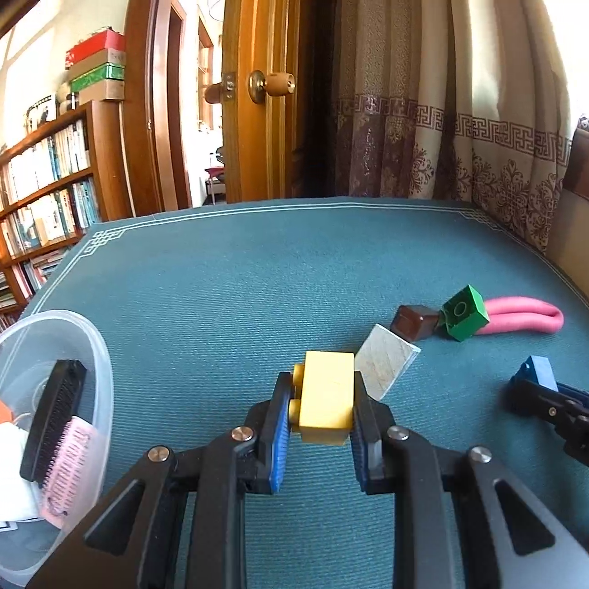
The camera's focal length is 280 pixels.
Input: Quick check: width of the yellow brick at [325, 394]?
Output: roughly 1.9 centimeters
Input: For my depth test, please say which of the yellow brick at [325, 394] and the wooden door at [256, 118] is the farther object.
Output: the wooden door
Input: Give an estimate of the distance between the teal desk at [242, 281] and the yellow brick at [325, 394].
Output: roughly 18.3 centimeters
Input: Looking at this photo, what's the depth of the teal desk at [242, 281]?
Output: roughly 25.6 centimeters
